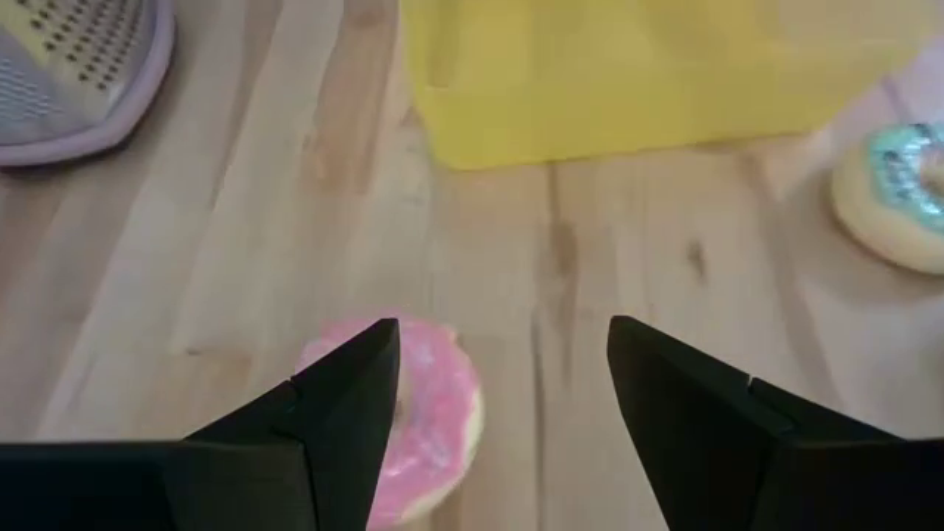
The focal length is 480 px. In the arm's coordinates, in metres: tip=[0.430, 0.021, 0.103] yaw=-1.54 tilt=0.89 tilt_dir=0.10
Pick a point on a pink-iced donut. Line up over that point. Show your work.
Pink-iced donut: pixel (437, 422)
Where the gripper would land: (514, 434)
Error right in the image ≈ -0.028 m
Error up in the image ≈ -0.001 m
Image right, in the arm's axes = (cos(yaw), sin(yaw)) = (cos(-1.54), sin(-1.54)) = (0.031, -1.000)
Image up, in the arm's axes = (-sin(yaw), cos(yaw)) = (1.000, 0.031)
Move = error right × image right + error up × image up = -0.028 × (0.031, -1.000) + (-0.001) × (1.000, 0.031) = (-0.002, 0.028) m
Target = tip + move = (0.430, 0.021) + (-0.002, 0.028) = (0.428, 0.049) m
Distance to move = √((-0.002)² + 0.028²) = 0.028 m
Lined up already (within 0.02 m)? 0.028 ≥ 0.02, so no
